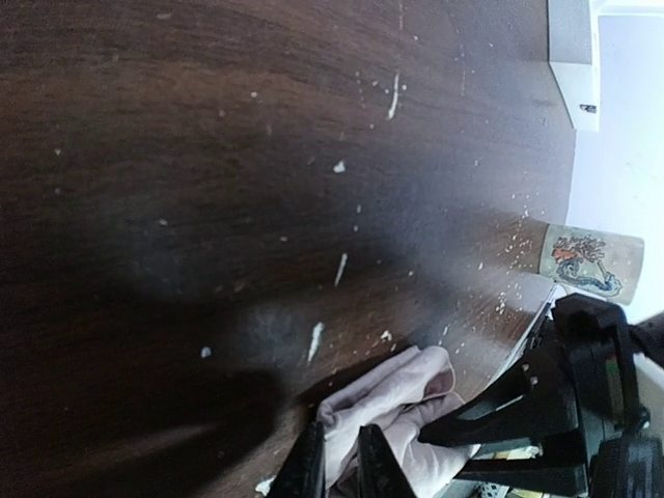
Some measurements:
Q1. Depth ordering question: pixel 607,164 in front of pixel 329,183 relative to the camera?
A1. No.

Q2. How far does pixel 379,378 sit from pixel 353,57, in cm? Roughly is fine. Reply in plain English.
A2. It's about 11 cm.

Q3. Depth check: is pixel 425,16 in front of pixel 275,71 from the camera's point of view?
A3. No.

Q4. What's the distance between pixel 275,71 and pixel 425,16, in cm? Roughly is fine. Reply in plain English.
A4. Around 8 cm, point to point.

